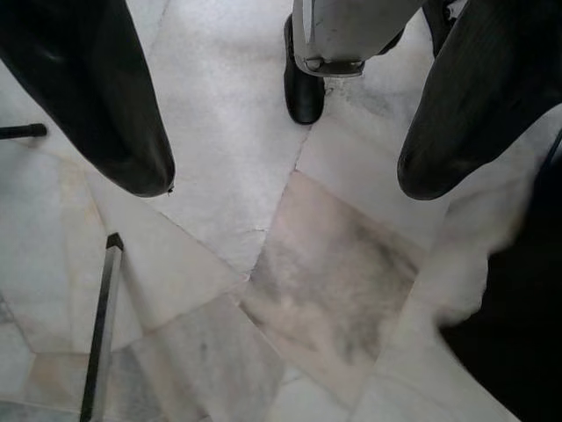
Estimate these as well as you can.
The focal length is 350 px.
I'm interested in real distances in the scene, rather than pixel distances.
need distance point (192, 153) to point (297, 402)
Around 511 millimeters, point to point.
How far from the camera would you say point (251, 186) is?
The depth is 624 millimeters.
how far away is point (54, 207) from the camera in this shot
Maybe 628 millimeters.
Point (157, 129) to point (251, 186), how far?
The distance is about 538 millimeters.
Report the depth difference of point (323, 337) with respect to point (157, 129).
My estimate is 574 millimeters.
